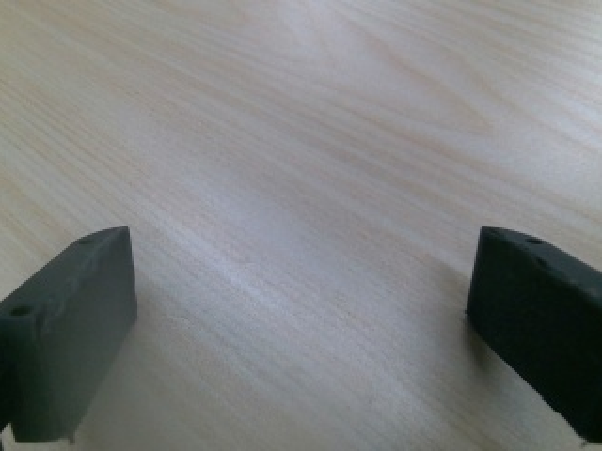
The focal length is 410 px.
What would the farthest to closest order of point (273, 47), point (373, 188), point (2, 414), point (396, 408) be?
point (273, 47), point (373, 188), point (396, 408), point (2, 414)

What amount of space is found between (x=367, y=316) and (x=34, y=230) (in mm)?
93

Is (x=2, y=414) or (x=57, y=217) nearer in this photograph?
(x=2, y=414)

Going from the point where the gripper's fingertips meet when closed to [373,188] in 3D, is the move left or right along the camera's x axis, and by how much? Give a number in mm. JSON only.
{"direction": "right", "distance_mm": 23}

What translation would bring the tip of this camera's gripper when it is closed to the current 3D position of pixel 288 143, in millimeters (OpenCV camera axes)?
(-3, -35, 19)

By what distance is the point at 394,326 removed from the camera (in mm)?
105

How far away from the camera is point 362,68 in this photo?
0.151 meters

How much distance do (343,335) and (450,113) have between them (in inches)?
3.44

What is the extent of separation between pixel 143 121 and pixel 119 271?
0.222 ft

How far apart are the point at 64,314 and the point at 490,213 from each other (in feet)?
0.376

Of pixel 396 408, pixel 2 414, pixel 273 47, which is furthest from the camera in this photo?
pixel 273 47

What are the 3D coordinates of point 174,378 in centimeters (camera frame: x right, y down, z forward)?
(-3.0, 3.6, 9.2)

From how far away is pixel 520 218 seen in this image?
12.6 cm

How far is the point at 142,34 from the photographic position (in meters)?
0.151

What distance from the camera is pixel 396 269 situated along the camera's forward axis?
11.3cm

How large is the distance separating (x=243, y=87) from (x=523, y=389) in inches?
4.77

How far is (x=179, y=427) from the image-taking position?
0.088 m

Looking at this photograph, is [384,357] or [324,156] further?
[324,156]

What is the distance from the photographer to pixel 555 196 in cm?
13.1

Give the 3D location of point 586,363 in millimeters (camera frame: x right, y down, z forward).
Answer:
(44, 22, 68)

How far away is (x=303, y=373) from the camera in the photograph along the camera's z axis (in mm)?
97

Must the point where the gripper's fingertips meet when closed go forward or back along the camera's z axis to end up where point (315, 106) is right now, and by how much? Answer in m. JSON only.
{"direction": "forward", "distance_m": 0.028}

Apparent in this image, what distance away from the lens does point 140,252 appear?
0.351 feet

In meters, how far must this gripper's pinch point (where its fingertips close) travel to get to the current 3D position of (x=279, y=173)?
0.028

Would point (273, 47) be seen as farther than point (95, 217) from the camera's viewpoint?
Yes

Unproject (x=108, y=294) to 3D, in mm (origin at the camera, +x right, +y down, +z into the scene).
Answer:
(-37, 13, 75)

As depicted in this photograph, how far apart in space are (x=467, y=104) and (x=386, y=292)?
7.8 cm
